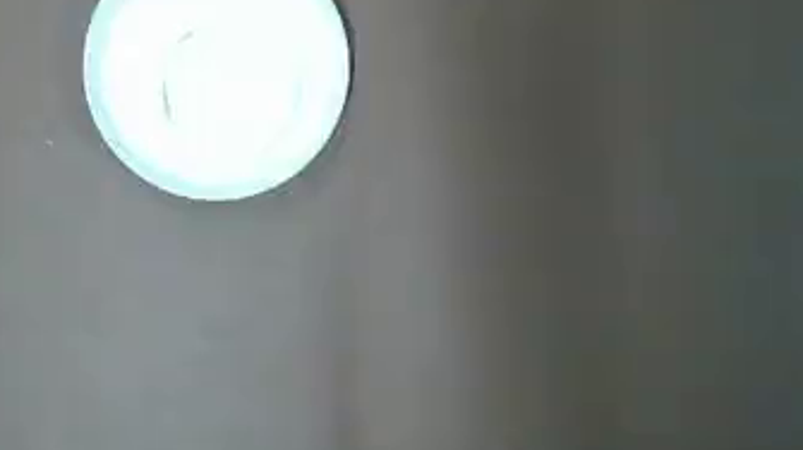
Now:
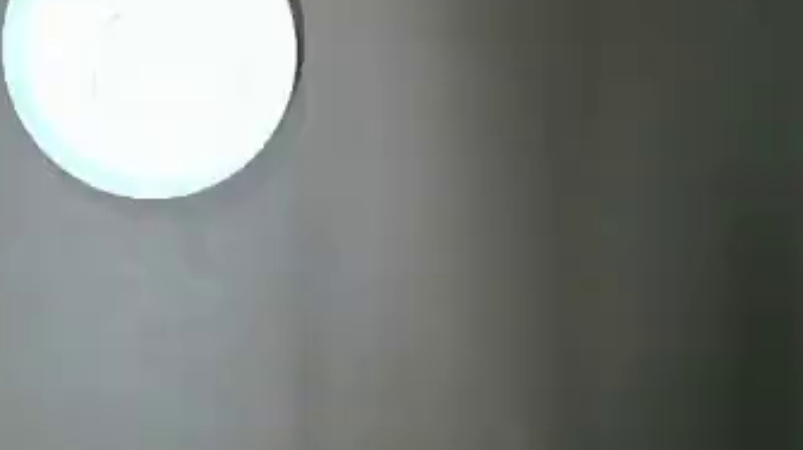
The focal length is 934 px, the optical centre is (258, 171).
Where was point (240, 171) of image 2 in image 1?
[295, 176]
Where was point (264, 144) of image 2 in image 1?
[318, 152]
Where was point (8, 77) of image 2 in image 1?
[87, 89]
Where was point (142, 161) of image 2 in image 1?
[205, 166]
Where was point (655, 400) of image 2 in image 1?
[678, 400]
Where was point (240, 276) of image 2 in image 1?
[292, 275]
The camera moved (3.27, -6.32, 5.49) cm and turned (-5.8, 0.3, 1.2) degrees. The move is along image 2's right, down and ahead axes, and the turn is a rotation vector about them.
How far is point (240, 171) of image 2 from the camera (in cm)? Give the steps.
Match in image 1: (295, 176)
Lens distortion: small
Without the rotation = (295, 176) rotated by (5.8, -0.3, -1.2) degrees = (289, 80)
Shift in y = 80 - 171 = -91 px
Pixels from centre = 80 - 171 = -91 px
Depth = (focal length · move down - pixels from centre · move ahead) / shift = (934 · (-6.32) - (-91) · 5.49) / (-91) = (-5902.88 - (-499.59)) / (-91) = -5403.29 / (-91) = 59.4 cm
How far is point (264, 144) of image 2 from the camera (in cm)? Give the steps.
Match in image 1: (318, 152)
Lens distortion: small
Without the rotation = (318, 152) rotated by (5.8, -0.3, -1.2) degrees = (312, 56)
Shift in y = 56 - 144 = -88 px
Pixels from centre = 56 - 171 = -115 px
Depth = (focal length · move down - pixels from centre · move ahead) / shift = (934 · (-6.32) - (-115) · 5.49) / (-88) = (-5902.88 - (-631.35)) / (-88) = -5271.53 / (-88) = 59.9 cm
